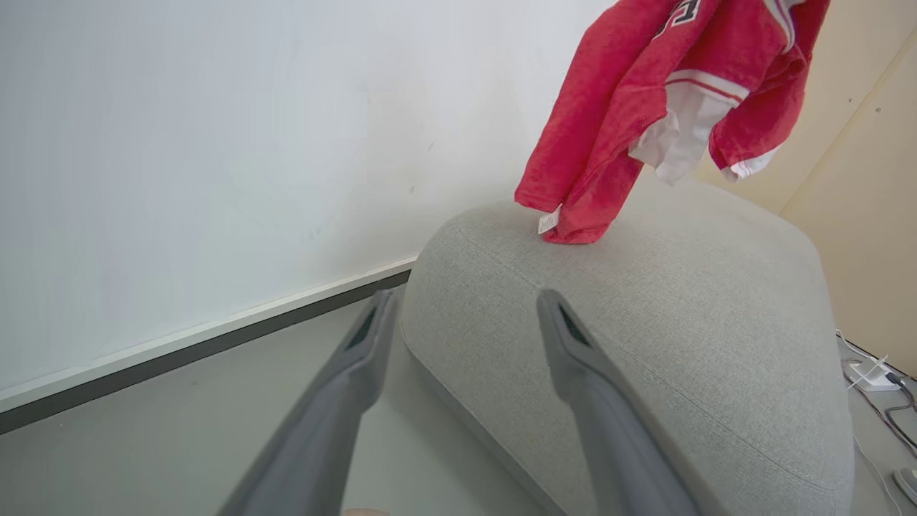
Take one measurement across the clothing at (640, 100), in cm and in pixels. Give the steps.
Actual span ≈ 22.5 cm
Opposite edges: (569, 69), (772, 157)
Span in the image = √((772 − 569)² + (157 − 69)²) = 221 px
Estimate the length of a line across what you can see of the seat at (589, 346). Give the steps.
Actual span ≈ 56.6 cm
Opposite edges: (407, 346), (836, 346)
Span in the image = 836 − 407 = 429 px
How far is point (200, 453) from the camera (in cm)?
46.5
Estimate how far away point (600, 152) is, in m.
0.349
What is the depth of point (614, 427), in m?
0.064
